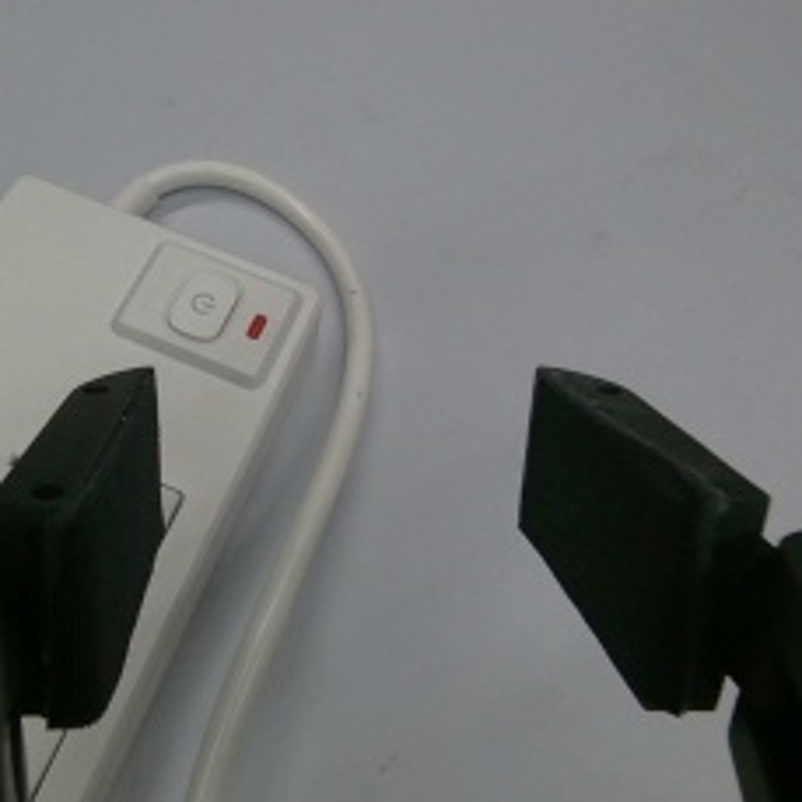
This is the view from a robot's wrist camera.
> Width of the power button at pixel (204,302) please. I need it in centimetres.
About 1.4 cm
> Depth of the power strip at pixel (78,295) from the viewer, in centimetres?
About 18.1 cm
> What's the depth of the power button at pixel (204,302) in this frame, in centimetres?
About 18.1 cm
